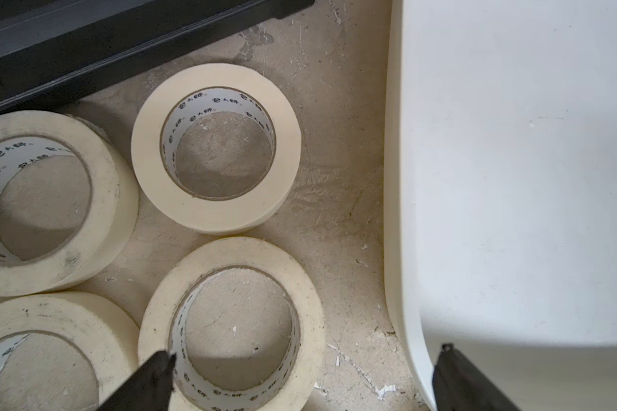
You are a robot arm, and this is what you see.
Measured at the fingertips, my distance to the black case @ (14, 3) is 25 cm.
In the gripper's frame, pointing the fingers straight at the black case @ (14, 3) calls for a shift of 17 cm to the left and 9 cm up.
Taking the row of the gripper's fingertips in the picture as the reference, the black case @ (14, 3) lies above it.
